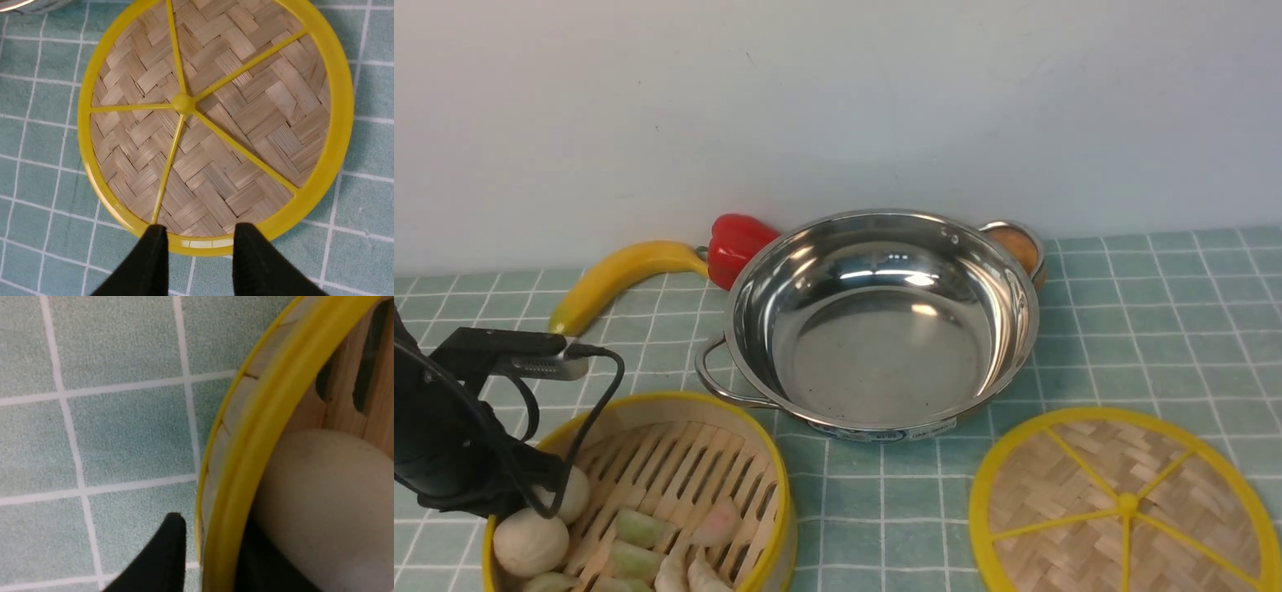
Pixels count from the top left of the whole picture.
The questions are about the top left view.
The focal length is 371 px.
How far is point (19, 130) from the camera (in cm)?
37.5
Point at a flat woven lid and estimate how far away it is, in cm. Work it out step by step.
Position in the image: (201, 126)
Edges: (78, 128), (352, 128)
Apparent size = 352 - 78 = 274 px
Physical size ~ 22.1 cm
Distance = focal length * physical size / apparent size = 371 * 22.1 / 274 = 29.9 cm
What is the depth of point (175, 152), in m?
0.28
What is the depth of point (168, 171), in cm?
28.5
